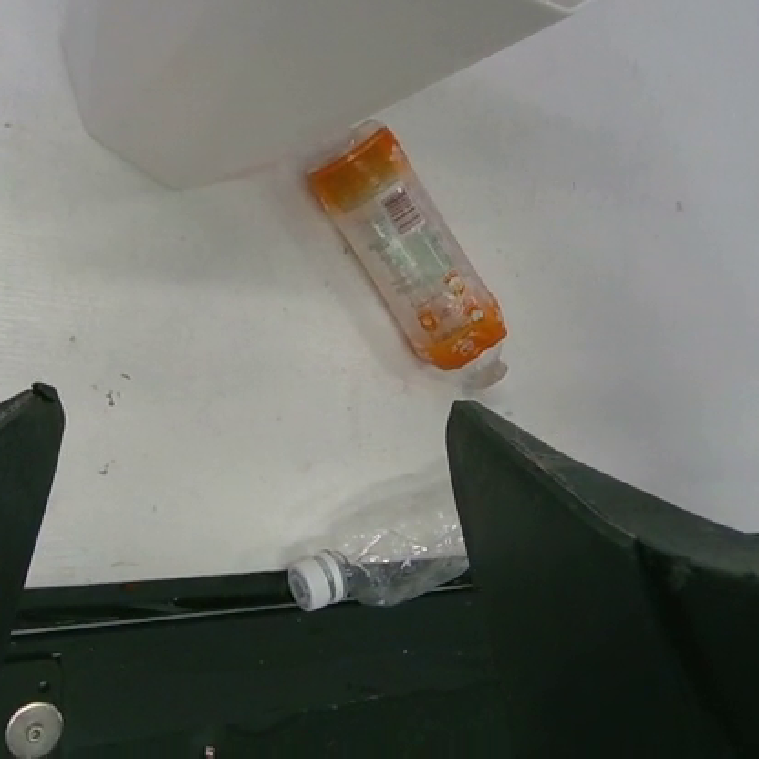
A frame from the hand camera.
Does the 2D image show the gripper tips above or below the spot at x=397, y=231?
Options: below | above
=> below
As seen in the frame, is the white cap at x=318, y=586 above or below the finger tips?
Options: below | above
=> below
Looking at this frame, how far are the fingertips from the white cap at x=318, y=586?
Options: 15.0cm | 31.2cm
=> 31.2cm
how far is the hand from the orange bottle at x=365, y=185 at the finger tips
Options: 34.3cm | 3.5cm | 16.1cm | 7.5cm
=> 34.3cm
